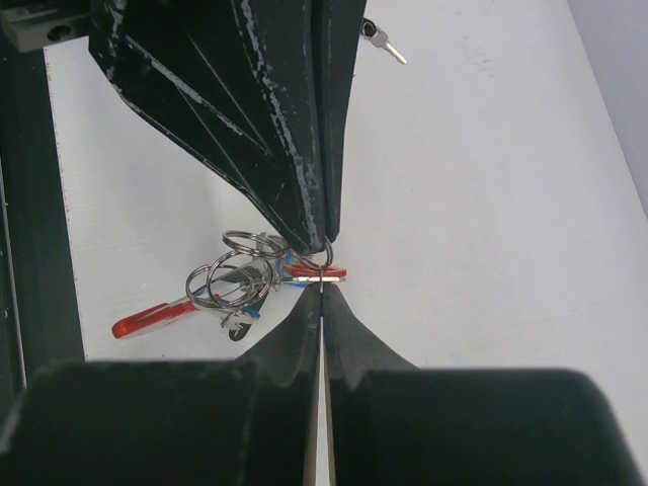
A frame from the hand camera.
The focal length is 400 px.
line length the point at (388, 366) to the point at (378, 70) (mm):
412
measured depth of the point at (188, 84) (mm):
101
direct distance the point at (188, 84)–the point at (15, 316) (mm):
241
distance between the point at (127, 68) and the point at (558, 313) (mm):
482
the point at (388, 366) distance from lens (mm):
76
